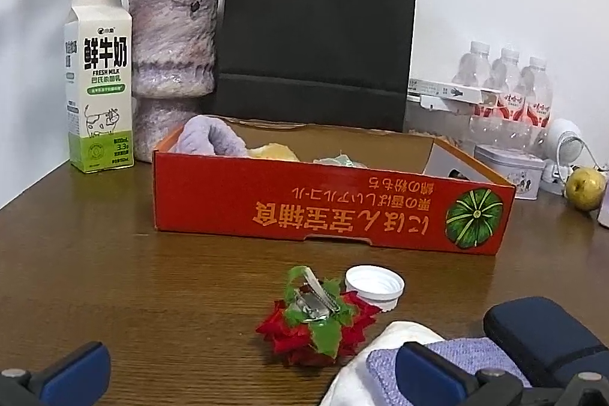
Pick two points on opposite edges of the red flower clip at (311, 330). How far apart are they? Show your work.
Physical size ≈ 5.4 cm
Edges: (292, 364), (342, 280)
Apparent size = √((342 − 292)² + (364 − 280)²) = 98 px
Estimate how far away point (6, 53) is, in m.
0.63
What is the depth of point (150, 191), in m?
0.49
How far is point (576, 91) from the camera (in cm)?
64.9
